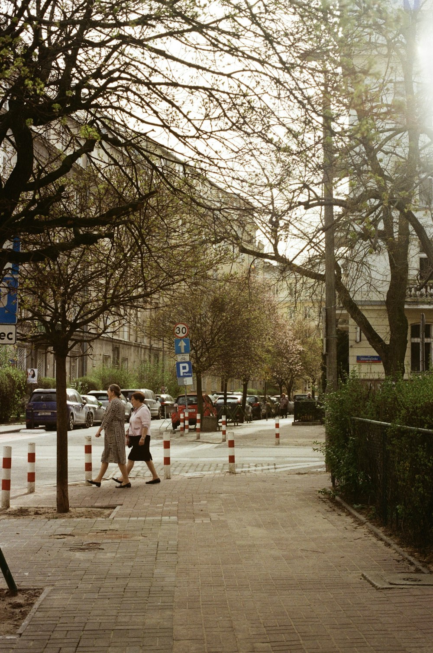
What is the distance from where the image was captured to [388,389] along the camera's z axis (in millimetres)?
10797

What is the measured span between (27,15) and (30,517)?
697 cm

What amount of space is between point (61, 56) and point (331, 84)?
2.32m

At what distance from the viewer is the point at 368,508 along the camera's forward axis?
37.7ft

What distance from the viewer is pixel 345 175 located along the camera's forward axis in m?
7.98

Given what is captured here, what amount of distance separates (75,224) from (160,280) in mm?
7378

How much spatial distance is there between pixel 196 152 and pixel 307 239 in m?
7.61

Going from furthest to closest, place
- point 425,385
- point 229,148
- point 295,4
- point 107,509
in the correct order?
point 107,509, point 425,385, point 229,148, point 295,4

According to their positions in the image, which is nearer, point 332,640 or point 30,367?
point 332,640

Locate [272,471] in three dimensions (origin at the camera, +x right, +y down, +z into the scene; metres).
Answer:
(1.18, 3.08, 18.09)

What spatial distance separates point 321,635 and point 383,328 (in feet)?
118

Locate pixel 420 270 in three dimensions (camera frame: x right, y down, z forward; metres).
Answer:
(5.15, -1.41, 21.42)

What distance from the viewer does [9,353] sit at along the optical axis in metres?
38.0

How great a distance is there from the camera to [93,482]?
15.1 metres

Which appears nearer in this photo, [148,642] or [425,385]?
[148,642]

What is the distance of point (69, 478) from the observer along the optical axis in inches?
685

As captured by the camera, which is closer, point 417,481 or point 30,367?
point 417,481

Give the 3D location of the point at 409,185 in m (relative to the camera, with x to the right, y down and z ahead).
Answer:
(3.69, -2.70, 16.27)

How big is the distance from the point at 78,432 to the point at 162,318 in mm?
7531

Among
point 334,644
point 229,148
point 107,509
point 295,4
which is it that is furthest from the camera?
point 107,509

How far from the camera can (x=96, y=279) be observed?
12914mm

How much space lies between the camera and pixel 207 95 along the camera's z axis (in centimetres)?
766

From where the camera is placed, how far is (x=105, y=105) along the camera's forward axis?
25.9 feet
